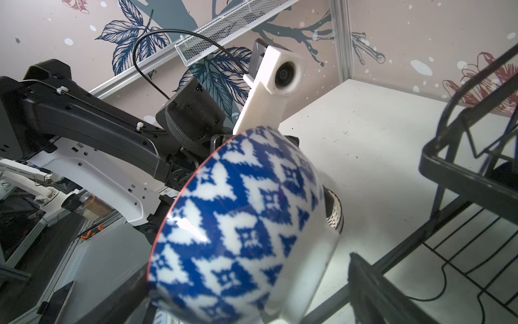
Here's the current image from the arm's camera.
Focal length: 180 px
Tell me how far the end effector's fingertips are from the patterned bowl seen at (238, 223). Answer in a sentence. The distance separating the patterned bowl from the fingertips is 0.042 meters.
